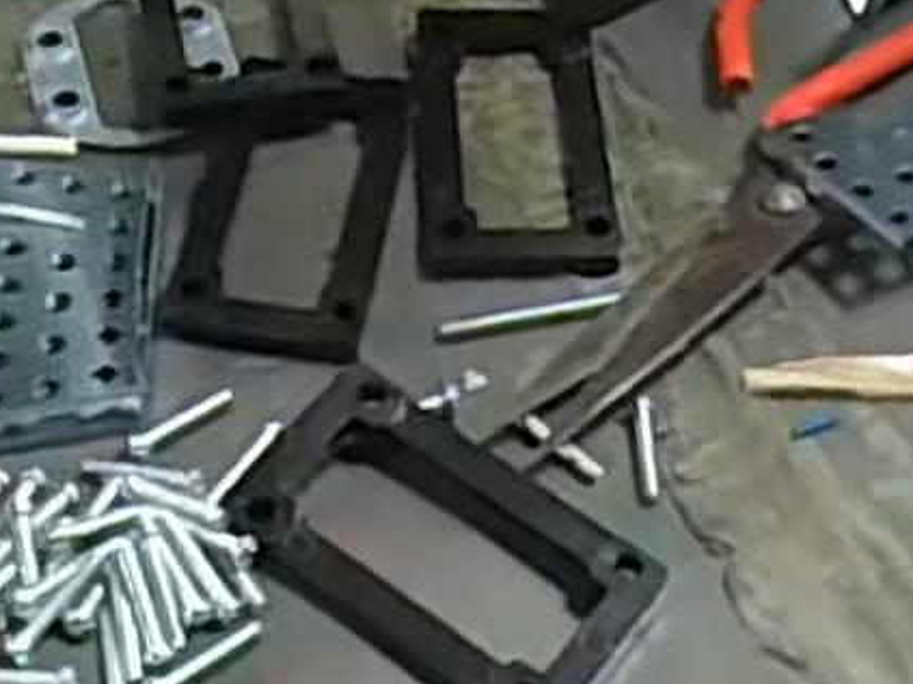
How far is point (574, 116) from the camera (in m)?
0.38
